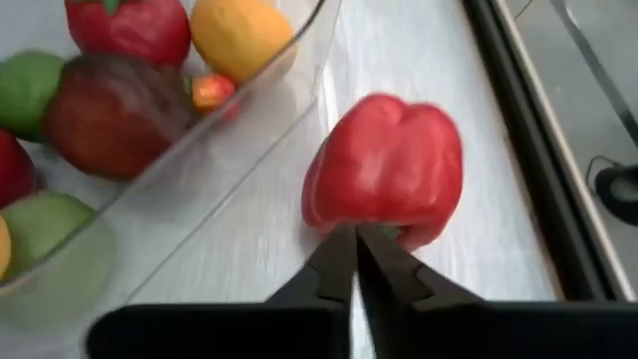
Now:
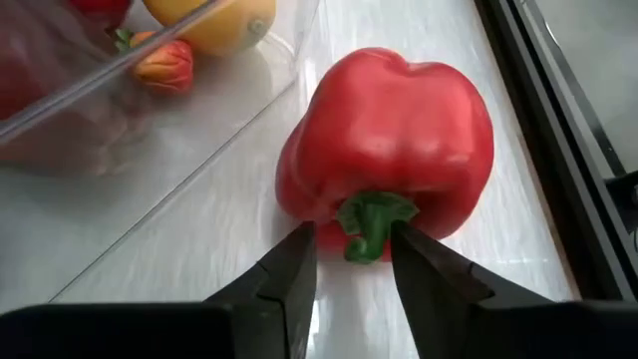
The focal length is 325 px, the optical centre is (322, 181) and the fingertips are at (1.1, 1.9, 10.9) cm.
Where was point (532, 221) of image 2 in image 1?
[513, 208]
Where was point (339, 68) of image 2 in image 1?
[346, 119]
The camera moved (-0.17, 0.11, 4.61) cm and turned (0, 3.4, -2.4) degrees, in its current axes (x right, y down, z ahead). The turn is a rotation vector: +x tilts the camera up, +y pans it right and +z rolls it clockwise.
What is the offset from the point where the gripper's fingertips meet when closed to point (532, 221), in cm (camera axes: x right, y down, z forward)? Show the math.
Same point in image 1: (513, 208)
Lens distortion: small
Corrected for the turn = (513, 208) rotated by (0, -3.4, 2.4) degrees = (487, 214)
Shift in x = 487 − 532 = -45 px
Pixels from centre = 487 − 322 = 165 px
Depth = (focal length × move right − pixels from centre × move ahead) / shift = (325 × (-0.17) − 165 × 4.61) / (-45) = (-55.25 − 760.65) / (-45) = -815.9 / (-45) = 18.1 cm
Right of the camera = (x − centre x) × depth / focal length = (532 − 322) × 18.1 / 325 = 11.7 cm
Down from the camera = (y − centre y) × depth / focal length = (221 − 181) × 18.1 / 325 = 2.2 cm
From the fingertips = (right, down, depth) − fingertips = (11.7, 2.2, 18.1) − (1.1, 1.9, 10.9) = (10.6, 0.3, 7.2) cm
Would the fingertips close on that exact spot? no
